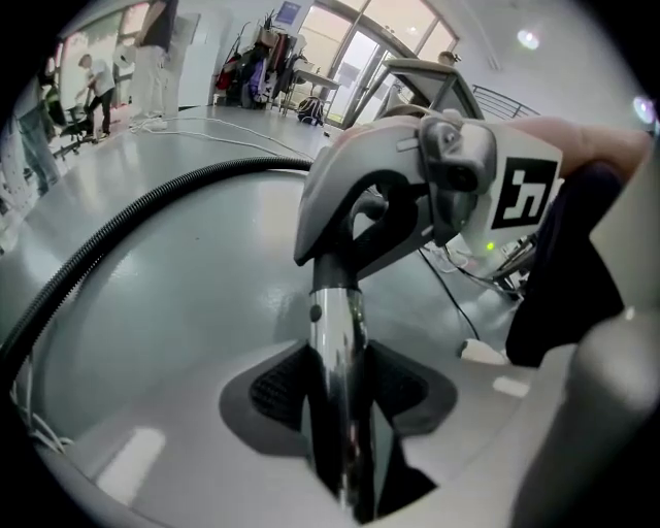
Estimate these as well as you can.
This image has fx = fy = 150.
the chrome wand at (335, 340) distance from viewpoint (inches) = 2.5
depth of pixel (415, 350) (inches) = 8.9
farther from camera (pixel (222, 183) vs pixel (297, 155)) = pixel (297, 155)
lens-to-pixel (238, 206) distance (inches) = 10.6
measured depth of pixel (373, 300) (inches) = 10.1
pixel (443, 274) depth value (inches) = 16.3
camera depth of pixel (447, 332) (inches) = 10.9
